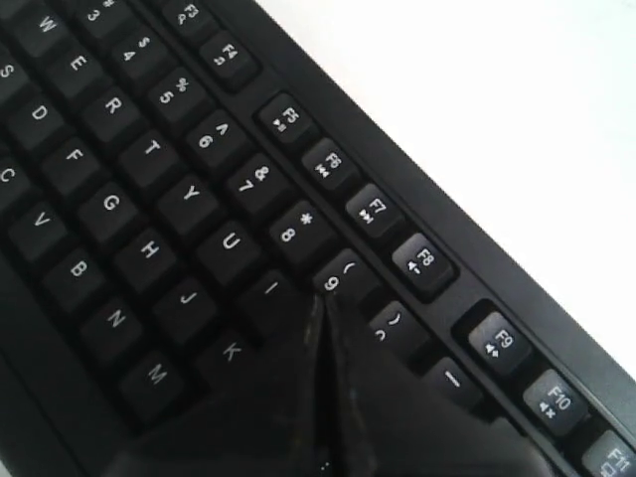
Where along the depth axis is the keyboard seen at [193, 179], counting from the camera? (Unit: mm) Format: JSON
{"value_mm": 145}
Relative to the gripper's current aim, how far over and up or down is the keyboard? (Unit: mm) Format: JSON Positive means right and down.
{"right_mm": -38, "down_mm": -34}
